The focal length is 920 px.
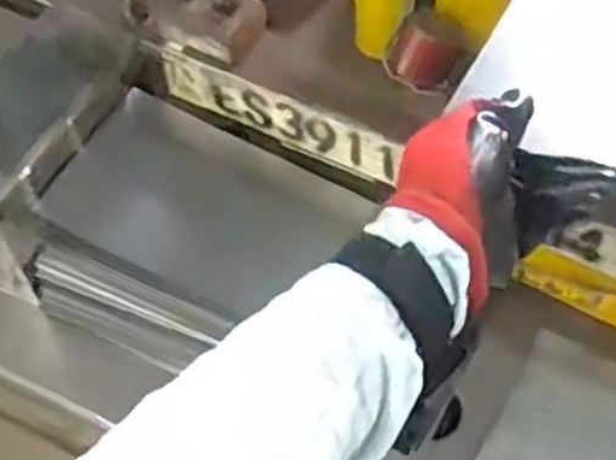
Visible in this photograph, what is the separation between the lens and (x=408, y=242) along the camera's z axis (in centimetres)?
39.8

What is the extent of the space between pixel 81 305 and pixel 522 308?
0.32 metres

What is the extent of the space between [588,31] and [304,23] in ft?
0.71

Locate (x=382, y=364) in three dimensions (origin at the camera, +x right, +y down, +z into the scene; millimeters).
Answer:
(31, 56, 382)

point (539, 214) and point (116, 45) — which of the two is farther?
point (116, 45)

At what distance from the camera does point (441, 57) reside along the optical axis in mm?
596

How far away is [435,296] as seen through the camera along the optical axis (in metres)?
0.41

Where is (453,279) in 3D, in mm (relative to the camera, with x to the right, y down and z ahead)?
(66, 22, 407)

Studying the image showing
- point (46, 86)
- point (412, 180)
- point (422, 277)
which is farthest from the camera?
point (46, 86)

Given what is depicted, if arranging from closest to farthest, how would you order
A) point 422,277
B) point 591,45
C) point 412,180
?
point 422,277 < point 412,180 < point 591,45

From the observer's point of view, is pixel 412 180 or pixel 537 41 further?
pixel 537 41

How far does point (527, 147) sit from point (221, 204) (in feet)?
0.83

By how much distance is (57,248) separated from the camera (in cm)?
65.3

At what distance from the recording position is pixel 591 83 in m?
0.51

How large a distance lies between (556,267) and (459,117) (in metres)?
0.21

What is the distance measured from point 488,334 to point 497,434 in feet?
0.25

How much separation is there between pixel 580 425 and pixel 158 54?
399mm

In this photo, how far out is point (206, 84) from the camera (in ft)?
2.20

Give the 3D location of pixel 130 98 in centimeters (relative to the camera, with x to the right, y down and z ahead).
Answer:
(-12.4, -9.4, 66.9)

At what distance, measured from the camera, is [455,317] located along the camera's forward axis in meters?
0.42

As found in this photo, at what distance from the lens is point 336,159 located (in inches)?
25.39

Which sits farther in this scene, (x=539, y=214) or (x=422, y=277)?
(x=539, y=214)

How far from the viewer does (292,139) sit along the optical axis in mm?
655
